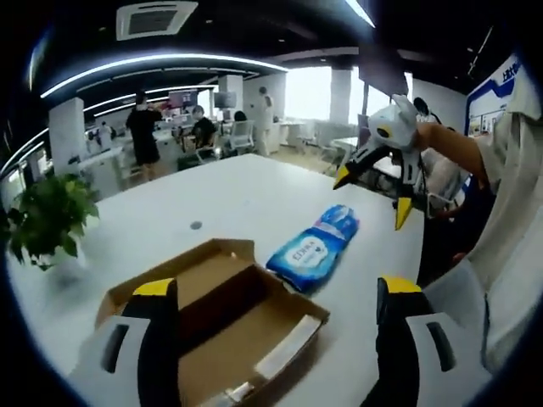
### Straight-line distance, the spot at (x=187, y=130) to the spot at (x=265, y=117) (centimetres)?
They're about 160.8 cm apart.

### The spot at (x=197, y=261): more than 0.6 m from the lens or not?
no

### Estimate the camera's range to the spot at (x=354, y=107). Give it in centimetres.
Roughly 392.5 cm.

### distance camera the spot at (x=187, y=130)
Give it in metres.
The depth is 2.857 m.

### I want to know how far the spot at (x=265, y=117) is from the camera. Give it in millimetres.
3452 mm.

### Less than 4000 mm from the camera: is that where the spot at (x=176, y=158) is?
yes

